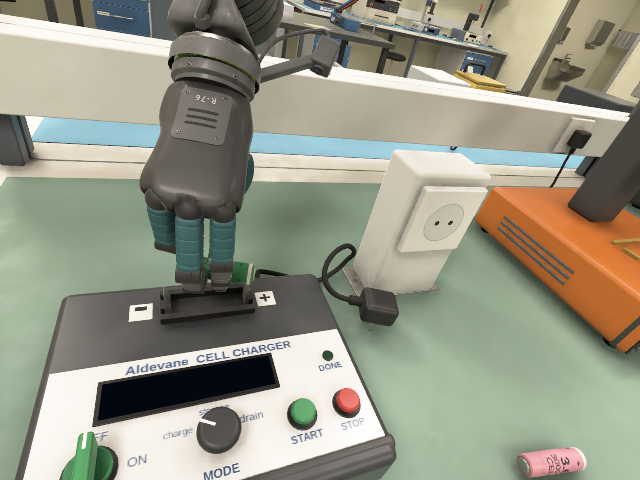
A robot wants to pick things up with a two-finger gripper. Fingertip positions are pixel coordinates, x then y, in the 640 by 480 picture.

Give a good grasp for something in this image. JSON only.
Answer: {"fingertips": [[275, 404], [327, 425]]}

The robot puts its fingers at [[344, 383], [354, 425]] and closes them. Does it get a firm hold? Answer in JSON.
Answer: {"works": true}

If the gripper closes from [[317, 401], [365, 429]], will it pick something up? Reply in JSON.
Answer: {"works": false, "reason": "slips"}

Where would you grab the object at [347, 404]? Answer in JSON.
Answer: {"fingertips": [[323, 390], [370, 417]]}

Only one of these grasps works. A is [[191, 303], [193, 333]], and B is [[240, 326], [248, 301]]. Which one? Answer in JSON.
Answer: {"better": "A", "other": "blocked"}

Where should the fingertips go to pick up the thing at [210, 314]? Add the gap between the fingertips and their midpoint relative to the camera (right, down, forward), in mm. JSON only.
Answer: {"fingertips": [[208, 303], [211, 328]], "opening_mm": 29, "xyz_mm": [-99, 68, 316]}

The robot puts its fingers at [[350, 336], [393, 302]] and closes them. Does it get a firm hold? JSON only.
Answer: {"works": false, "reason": "blocked"}

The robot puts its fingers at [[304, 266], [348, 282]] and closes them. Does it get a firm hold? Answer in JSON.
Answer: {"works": true}

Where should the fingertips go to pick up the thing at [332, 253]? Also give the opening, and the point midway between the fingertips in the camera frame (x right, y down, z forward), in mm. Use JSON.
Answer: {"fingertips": [[316, 266], [341, 285]], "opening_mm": 37, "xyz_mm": [10, 41, 400]}

